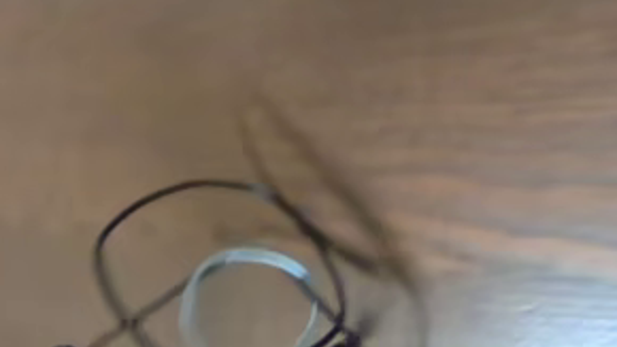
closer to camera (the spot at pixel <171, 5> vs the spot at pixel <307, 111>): the spot at pixel <307, 111>
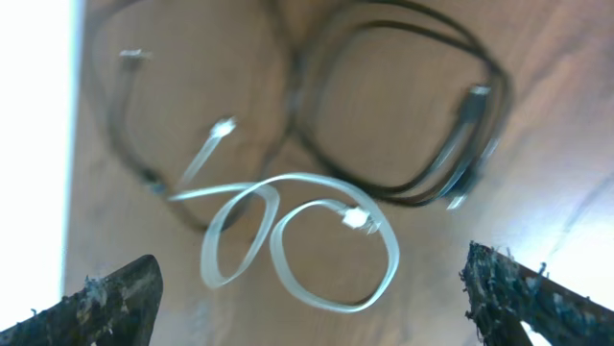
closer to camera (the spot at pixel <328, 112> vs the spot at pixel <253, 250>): the spot at pixel <328, 112>
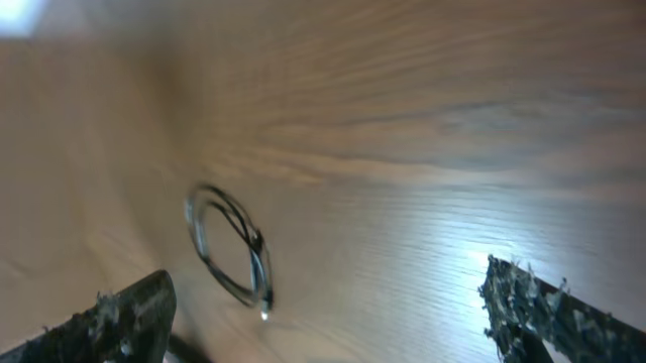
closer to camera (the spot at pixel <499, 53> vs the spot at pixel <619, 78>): the spot at pixel <619, 78>
